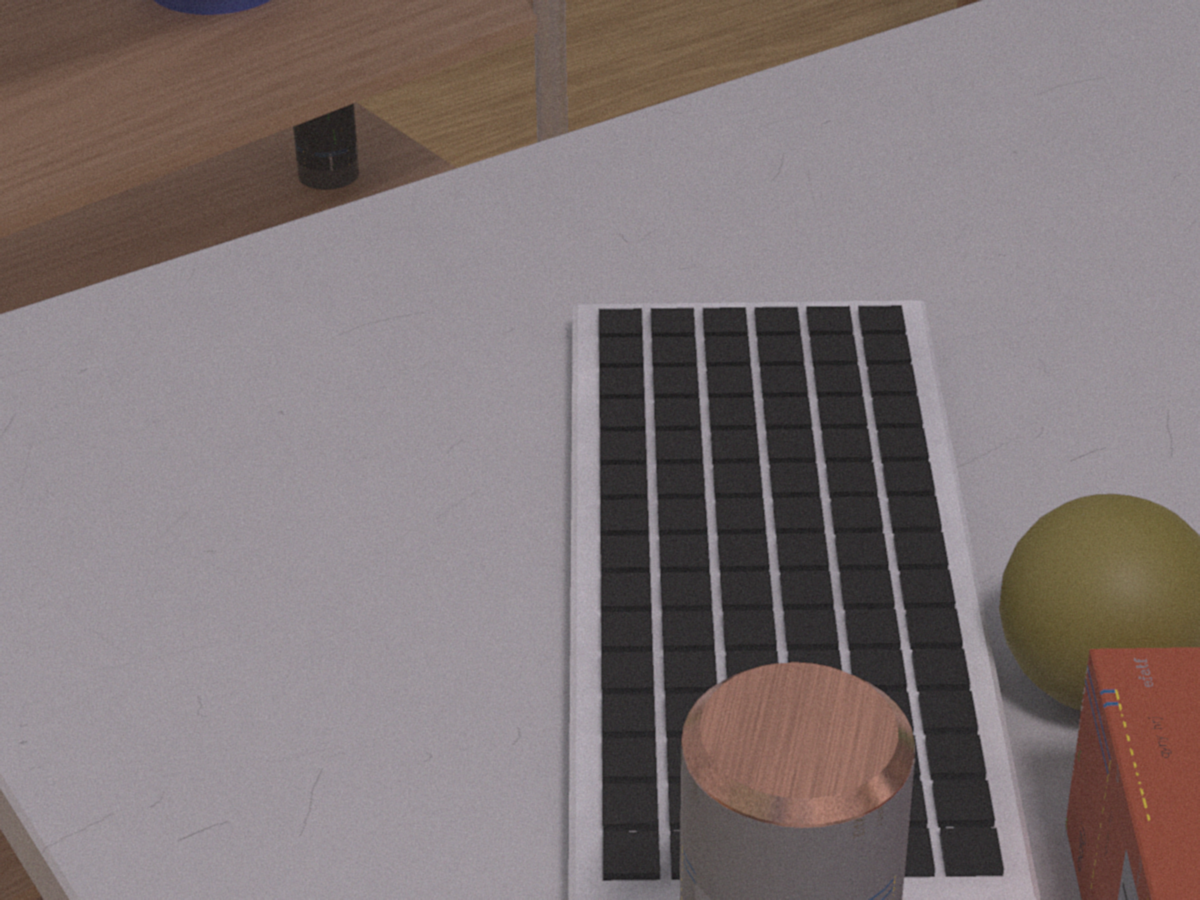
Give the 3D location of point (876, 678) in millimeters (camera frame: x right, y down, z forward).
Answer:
(83, 69, 762)

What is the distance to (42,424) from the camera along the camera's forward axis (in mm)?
900

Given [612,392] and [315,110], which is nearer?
[612,392]

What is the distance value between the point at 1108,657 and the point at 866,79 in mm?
462

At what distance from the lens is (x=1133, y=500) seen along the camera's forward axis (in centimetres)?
75.3

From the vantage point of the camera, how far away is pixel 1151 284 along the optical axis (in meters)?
0.96

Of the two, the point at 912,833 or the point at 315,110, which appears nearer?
the point at 912,833

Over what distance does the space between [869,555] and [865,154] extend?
0.28 metres

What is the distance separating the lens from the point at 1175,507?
2.804 feet

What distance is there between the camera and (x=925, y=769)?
0.73 metres

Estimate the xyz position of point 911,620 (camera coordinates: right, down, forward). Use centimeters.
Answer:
(9.6, 5.3, 78.3)

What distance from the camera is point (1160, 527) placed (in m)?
0.74

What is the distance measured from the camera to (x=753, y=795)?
0.56m

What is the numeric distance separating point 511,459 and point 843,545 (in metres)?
0.13

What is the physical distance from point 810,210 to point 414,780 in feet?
1.15

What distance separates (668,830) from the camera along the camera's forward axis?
716mm

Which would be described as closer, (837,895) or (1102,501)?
(837,895)
